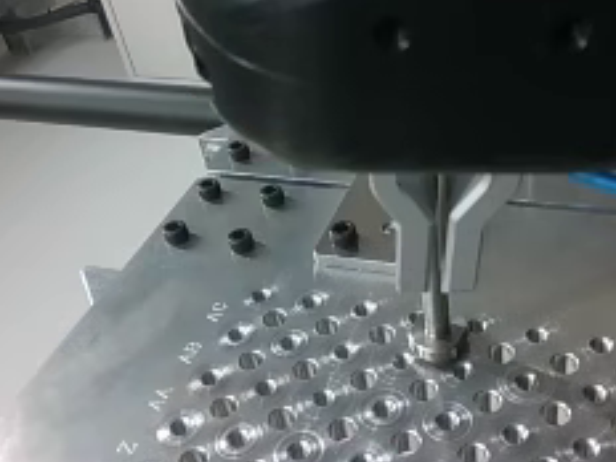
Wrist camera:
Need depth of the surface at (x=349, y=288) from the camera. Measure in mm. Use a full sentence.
Measured from the camera, the surface at (x=349, y=288) is 293 millimeters away.

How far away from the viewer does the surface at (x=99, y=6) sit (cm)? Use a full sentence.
The z-distance from the camera to the surface at (x=99, y=6) is 220.3 centimeters.

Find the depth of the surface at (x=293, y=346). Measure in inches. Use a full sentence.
The camera sees the surface at (x=293, y=346) at a depth of 10.8 inches.

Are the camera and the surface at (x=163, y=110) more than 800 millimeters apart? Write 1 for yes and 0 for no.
0

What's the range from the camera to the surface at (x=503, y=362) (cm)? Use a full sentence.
Measured from the camera, the surface at (x=503, y=362) is 25.3 centimeters away.

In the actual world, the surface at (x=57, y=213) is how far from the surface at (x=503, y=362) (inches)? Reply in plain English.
Straight-line distance, the surface at (x=57, y=213) to the surface at (x=503, y=362): 61.2 inches.

